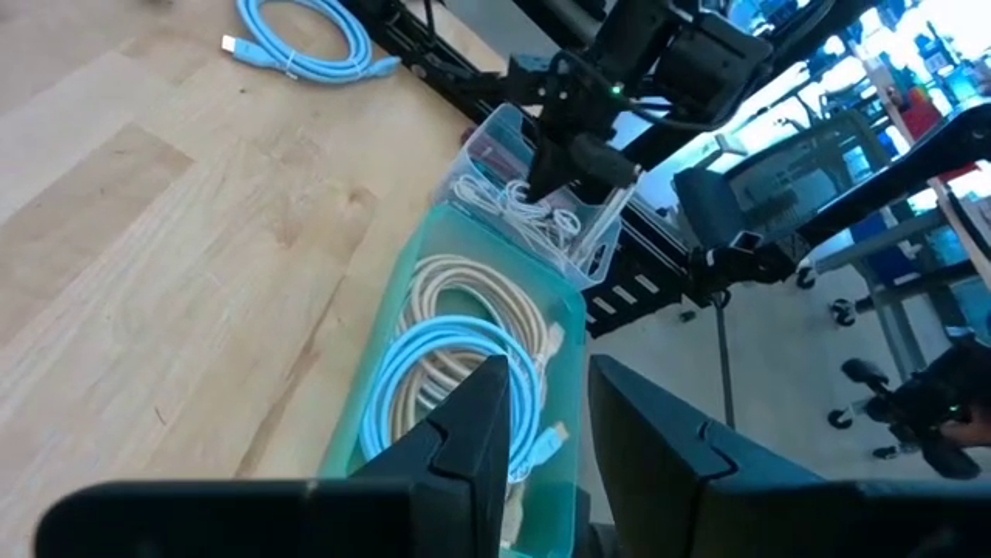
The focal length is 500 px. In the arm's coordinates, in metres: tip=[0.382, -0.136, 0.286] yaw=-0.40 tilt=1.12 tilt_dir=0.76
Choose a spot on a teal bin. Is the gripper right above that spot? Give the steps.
Teal bin: pixel (449, 233)
Where the gripper would land: (204, 536)
Offset right in the picture ≈ 0.117 m
Offset up in the picture ≈ 0.261 m
Picture right, in the arm's axes = (cos(yaw), sin(yaw)) = (cos(-0.40), sin(-0.40)) = (0.921, -0.389)
Picture up, in the arm's axes = (-sin(yaw), cos(yaw)) = (0.389, 0.921)
Move = offset right × picture right + offset up × picture up = 0.117 × (0.921, -0.389) + 0.261 × (0.389, 0.921) = (0.209, 0.195) m
New position = tip + move = (0.382, -0.136) + (0.209, 0.195) = (0.591, 0.059) m
Distance to move = √(0.209² + 0.195²) = 0.286 m
Lined up (within 0.02 m)? 0.286 ≥ 0.02, so no
